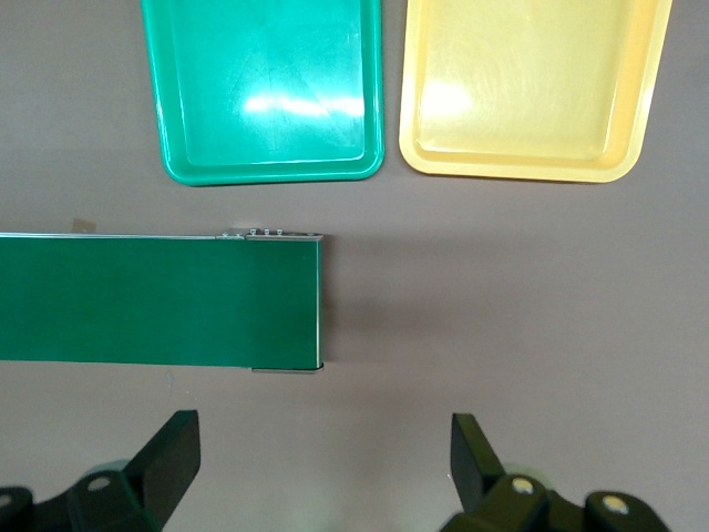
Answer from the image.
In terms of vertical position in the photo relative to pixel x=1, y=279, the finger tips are further down.
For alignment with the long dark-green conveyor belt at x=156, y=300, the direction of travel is left.
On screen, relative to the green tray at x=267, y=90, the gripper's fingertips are lower.
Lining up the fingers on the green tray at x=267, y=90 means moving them 3.5 inches to the left and 8.8 inches up.
